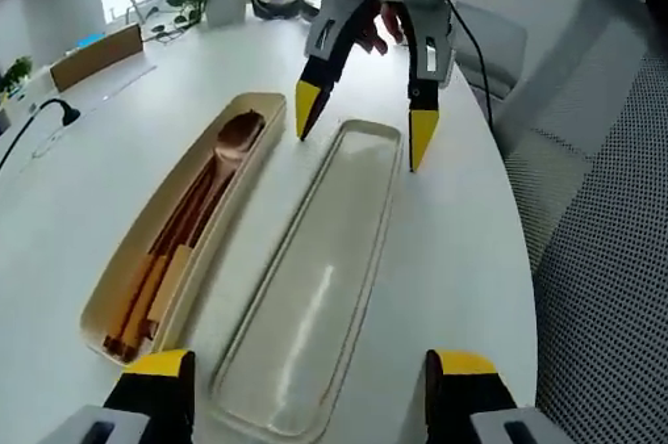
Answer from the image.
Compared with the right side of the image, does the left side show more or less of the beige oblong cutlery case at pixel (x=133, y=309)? more
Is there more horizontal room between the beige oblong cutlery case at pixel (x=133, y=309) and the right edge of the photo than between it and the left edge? yes
